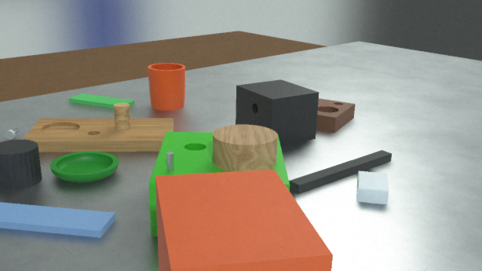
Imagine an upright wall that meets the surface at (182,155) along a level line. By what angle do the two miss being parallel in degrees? 90
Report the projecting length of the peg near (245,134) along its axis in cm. 2.1
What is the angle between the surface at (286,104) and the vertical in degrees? 0
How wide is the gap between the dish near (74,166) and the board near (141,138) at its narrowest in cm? 2.4
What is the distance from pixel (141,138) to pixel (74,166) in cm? 7.7
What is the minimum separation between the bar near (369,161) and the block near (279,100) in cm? 7.9
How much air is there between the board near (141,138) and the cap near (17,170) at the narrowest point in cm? 5.2
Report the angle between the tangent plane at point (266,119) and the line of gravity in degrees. 0
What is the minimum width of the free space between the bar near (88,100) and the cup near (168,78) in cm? 2.2
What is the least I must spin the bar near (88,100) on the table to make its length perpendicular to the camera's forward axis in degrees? 22
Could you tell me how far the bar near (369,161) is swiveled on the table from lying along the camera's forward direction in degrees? 50
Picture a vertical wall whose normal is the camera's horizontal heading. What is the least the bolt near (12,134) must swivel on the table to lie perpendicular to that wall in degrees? 2
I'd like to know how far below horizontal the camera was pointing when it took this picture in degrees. 18
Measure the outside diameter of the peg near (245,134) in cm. 4.8
